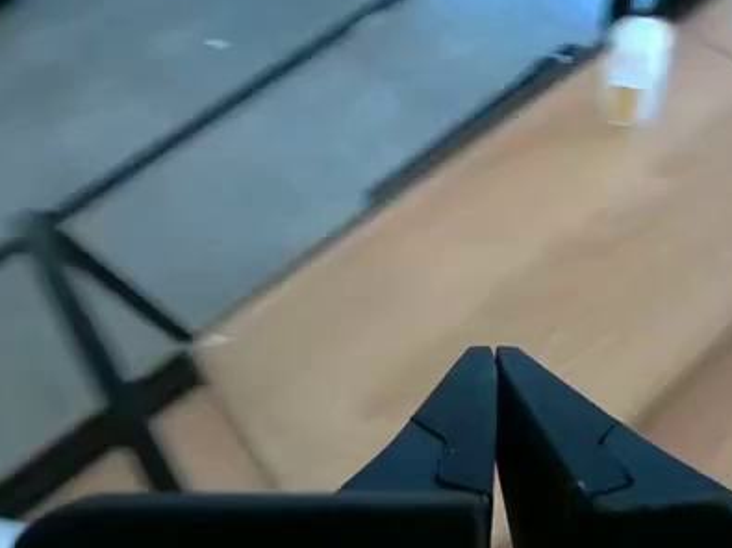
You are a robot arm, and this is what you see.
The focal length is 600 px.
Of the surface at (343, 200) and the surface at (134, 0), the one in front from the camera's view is the surface at (343, 200).
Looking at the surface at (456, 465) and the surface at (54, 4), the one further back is the surface at (54, 4).
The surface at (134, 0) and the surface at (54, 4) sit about 33 centimeters from each other.
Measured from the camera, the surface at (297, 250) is 150 centimeters away.
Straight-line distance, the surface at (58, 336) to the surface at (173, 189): 47 centimeters.
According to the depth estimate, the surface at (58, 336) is 153 centimeters from the camera.
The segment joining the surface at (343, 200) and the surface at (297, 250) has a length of 18 centimeters.
